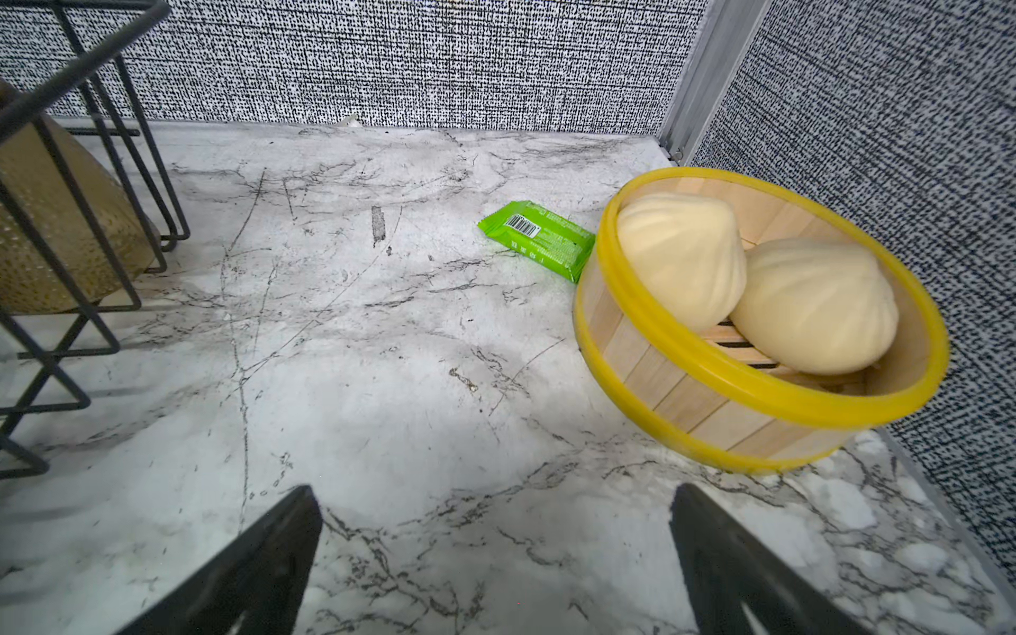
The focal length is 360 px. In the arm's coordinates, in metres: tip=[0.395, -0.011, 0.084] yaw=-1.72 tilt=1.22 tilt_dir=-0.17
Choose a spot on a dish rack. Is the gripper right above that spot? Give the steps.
Dish rack: at (79, 78)
Going straight down, the gripper lands at: (483, 564)
Error right in the image ≈ -0.157 m
Error up in the image ≈ 0.113 m
Image right, in the arm's axes = (cos(yaw), sin(yaw)) = (cos(-1.72), sin(-1.72)) = (-0.149, -0.989)
Image up, in the arm's axes = (-sin(yaw), cos(yaw)) = (0.989, -0.149)
Move = error right * image right + error up * image up = -0.157 * (-0.149, -0.989) + 0.113 * (0.989, -0.149) = (0.135, 0.138) m
Target = tip + move = (0.395, -0.011) + (0.135, 0.138) = (0.530, 0.127) m
Length of the move = sqrt(0.135^2 + 0.138^2) = 0.193 m
Lined up (within 0.02 m)? 0.193 >= 0.02, so no
